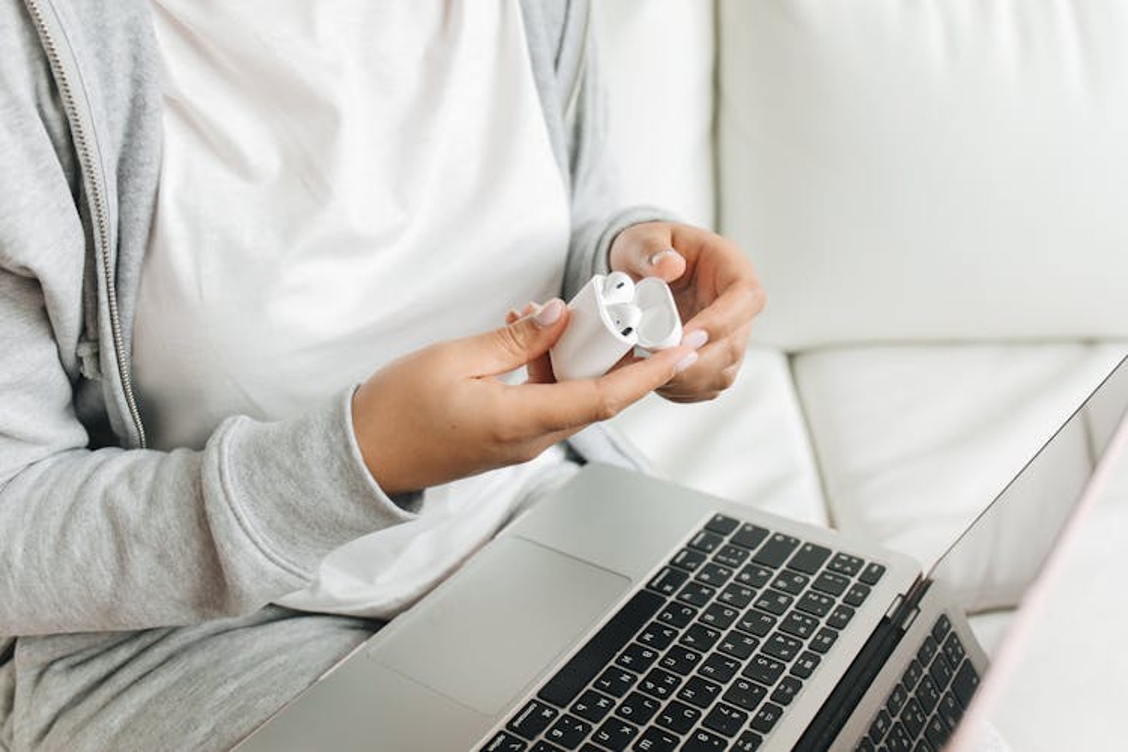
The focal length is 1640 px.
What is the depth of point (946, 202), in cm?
113.4
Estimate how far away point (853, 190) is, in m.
1.146
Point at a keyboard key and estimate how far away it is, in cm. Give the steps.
Pixel: (600, 648)
Edges: (546, 701), (658, 594)
Apparent span = sqrt((658 - 546)^2 + (701 - 594)^2) = 155 px
Physical span: about 7.3 cm
Distance from the camera = focal length * physical span / apparent span = 1640 * 7.3 / 155 = 77.2 cm
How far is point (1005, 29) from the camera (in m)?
1.109
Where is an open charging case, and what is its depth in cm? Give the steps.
Pixel: (611, 334)
Edges: (549, 357), (673, 301)
Apparent span = sqrt((673 - 549)^2 + (357 - 301)^2) = 136 px
Physical span: about 6.2 cm
Distance from the camera = focal length * physical span / apparent span = 1640 * 6.2 / 136 = 74.8 cm
